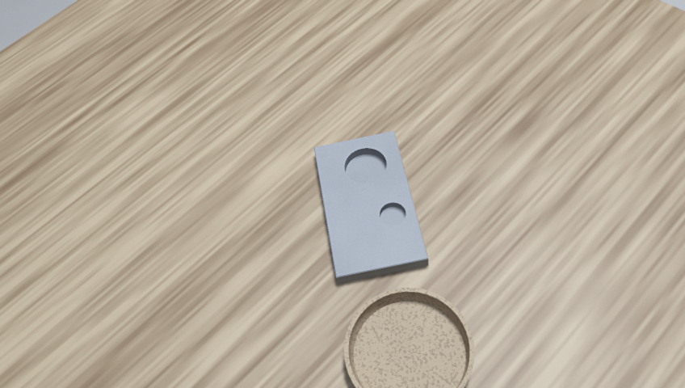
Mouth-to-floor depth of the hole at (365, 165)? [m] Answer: 0.006
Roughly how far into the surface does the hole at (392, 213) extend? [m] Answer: 0.005
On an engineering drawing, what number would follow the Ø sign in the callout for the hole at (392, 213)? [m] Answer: 0.015
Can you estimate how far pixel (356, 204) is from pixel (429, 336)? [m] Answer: 0.087
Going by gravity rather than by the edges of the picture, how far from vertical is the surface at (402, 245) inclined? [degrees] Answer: 90
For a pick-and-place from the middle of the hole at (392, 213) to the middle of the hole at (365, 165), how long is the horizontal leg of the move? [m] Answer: 0.038
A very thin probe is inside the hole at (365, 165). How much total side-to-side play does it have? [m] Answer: 0.026
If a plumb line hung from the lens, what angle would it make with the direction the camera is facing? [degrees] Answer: 33
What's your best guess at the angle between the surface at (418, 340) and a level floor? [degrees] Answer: 0
